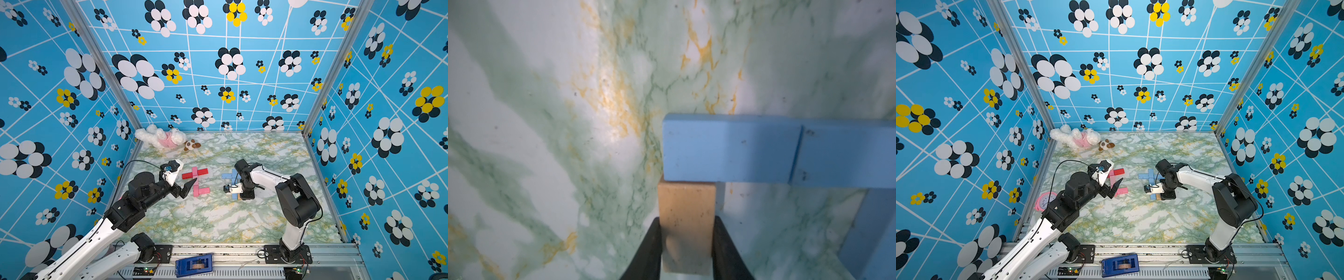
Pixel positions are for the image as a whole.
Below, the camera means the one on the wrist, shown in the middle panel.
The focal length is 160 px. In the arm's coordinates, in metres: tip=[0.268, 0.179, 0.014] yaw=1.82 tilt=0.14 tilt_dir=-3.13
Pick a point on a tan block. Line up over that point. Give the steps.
Tan block: pixel (687, 213)
Going straight down, the gripper lands at: (681, 226)
Error right in the image ≈ 0.003 m
Error up in the image ≈ 0.016 m
Image right, in the arm's axes = (cos(yaw), sin(yaw)) = (cos(1.82), sin(1.82)) = (-0.247, 0.969)
Image up, in the arm's axes = (-sin(yaw), cos(yaw)) = (-0.969, -0.247)
Move = error right × image right + error up × image up = 0.003 × (-0.247, 0.969) + 0.016 × (-0.969, -0.247) = (-0.016, -0.001) m
Goal = tip + move = (0.268, 0.179) + (-0.016, -0.001) = (0.252, 0.178) m
Length of the move = √((-0.016)² + (-0.001)²) = 0.016 m
Already lined up (within 0.02 m)? 0.016 < 0.02, so yes
